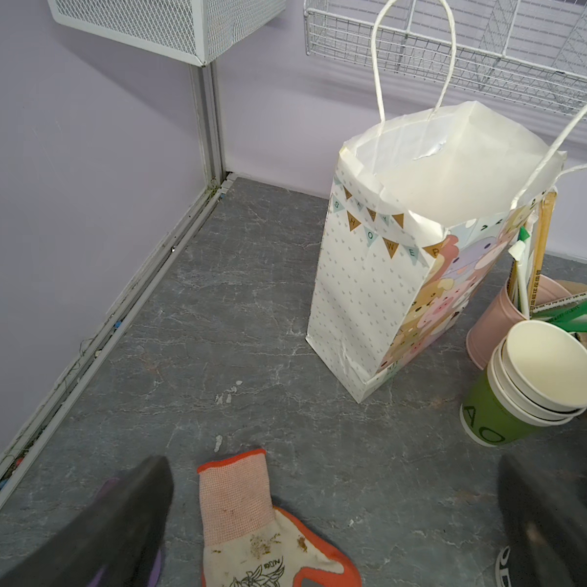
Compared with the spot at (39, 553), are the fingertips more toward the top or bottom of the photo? top
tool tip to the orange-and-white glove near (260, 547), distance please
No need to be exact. 27 cm
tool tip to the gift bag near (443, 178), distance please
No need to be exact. 41 cm
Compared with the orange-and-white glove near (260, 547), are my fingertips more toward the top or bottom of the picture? top
